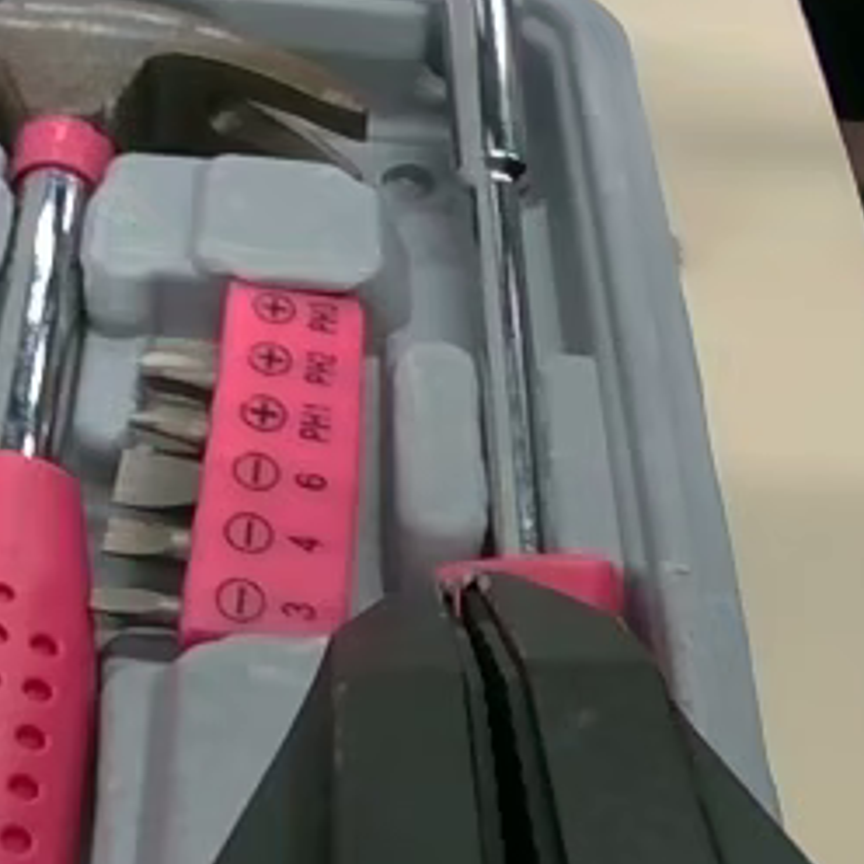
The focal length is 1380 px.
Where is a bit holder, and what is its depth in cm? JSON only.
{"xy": [273, 454], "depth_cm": 13.5}
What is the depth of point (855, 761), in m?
0.136
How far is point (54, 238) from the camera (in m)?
0.153
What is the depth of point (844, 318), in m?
0.171
